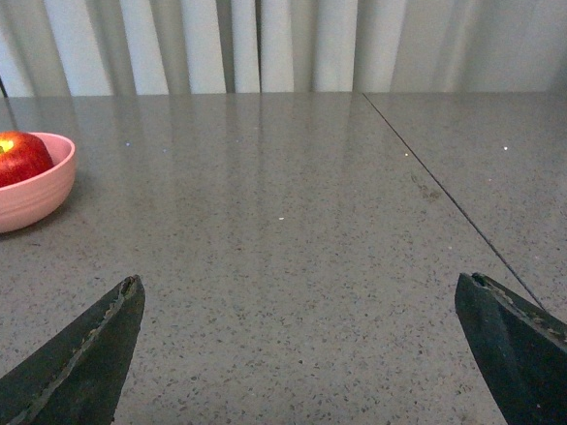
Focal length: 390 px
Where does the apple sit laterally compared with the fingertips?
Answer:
Left 8.4 inches
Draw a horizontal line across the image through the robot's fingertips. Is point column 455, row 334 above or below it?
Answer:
Below
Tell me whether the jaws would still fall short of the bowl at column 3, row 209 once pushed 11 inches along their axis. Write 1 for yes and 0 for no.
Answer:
0
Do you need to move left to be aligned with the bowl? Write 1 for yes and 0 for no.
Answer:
1
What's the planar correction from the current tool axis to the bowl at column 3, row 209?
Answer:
Left 7.7 inches / down 3.1 inches
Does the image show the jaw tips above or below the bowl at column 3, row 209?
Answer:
Below
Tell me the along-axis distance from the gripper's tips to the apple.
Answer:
8.3 inches
